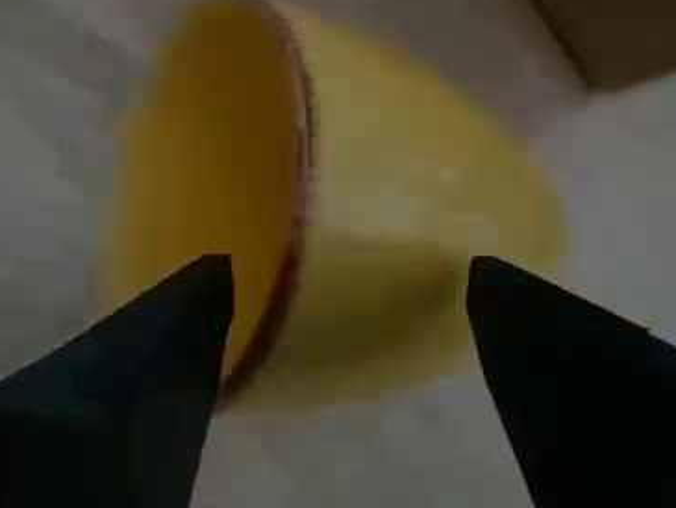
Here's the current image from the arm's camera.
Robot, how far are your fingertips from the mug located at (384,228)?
1.4 centimetres
